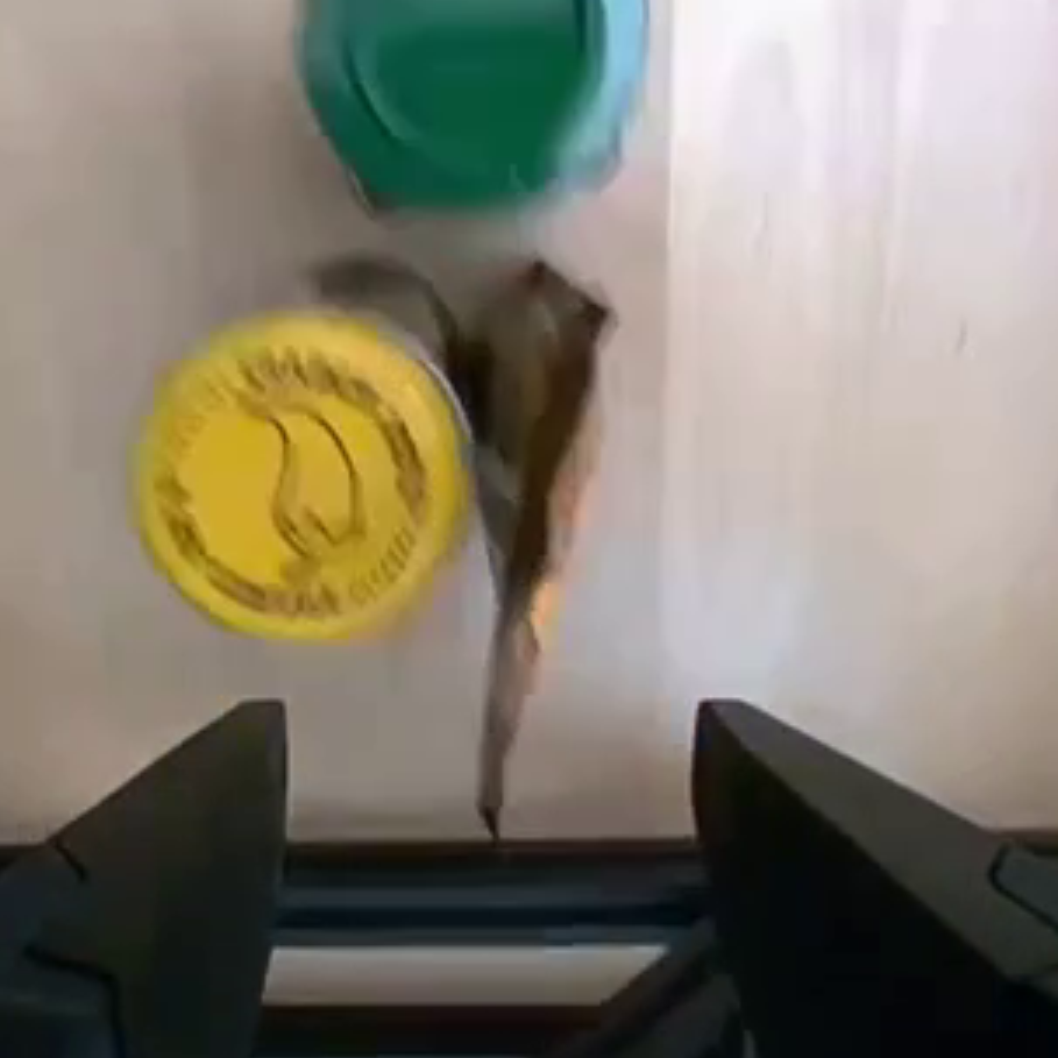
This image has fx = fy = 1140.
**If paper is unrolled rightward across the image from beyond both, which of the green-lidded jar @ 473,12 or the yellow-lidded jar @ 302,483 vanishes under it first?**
the yellow-lidded jar

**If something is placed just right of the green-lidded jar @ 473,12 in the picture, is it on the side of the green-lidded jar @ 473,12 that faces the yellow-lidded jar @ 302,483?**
no

